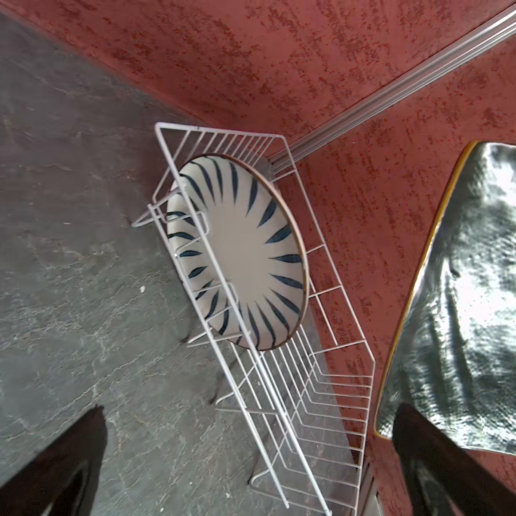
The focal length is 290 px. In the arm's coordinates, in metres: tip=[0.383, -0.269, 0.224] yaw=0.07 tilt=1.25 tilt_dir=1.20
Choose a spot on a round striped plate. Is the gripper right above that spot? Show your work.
Round striped plate: pixel (241, 259)
Going straight down, the gripper lands at: (6, 443)
Error right in the image ≈ 0.118 m
Error up in the image ≈ 0.155 m
Image right, in the arm's axes = (cos(yaw), sin(yaw)) = (cos(0.07), sin(0.07)) = (0.998, 0.070)
Image up, in the arm's axes = (-sin(yaw), cos(yaw)) = (-0.070, 0.998)
Move = error right × image right + error up × image up = 0.118 × (0.998, 0.070) + 0.155 × (-0.070, 0.998) = (0.107, 0.163) m
New position = tip + move = (0.383, -0.269) + (0.107, 0.163) = (0.490, -0.106) m
Length of the move = √(0.107² + 0.163²) = 0.195 m
Lined up (within 0.02 m)? 0.195 ≥ 0.02, so no
